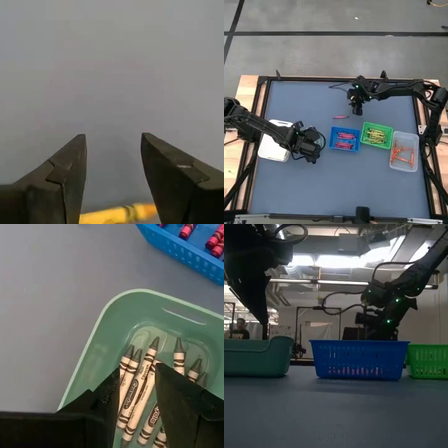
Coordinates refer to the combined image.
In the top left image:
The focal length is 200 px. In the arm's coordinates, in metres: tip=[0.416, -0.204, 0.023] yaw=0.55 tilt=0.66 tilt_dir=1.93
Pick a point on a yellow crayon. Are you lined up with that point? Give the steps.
Yellow crayon: pixel (113, 214)
Where the gripper would land, going straight down: (104, 149)
Offset right in the picture: about 0.004 m
Offset up in the picture: about -0.038 m
Picture right, in the arm's axes = (cos(yaw), sin(yaw)) = (cos(0.55), sin(0.55)) = (0.853, 0.523)
Picture up, in the arm's axes = (-sin(yaw), cos(yaw)) = (-0.523, 0.853)
Move = offset right * picture right + offset up * picture up = 0.004 * (0.853, 0.523) + (-0.038) * (-0.523, 0.853) = (0.023, -0.030) m
Goal = tip + move = (0.416, -0.204) + (0.023, -0.030) = (0.439, -0.234) m
Length of the move = sqrt(0.023^2 + (-0.030)^2) = 0.038 m
Lined up (within 0.02 m)? 0.038 >= 0.02, so no
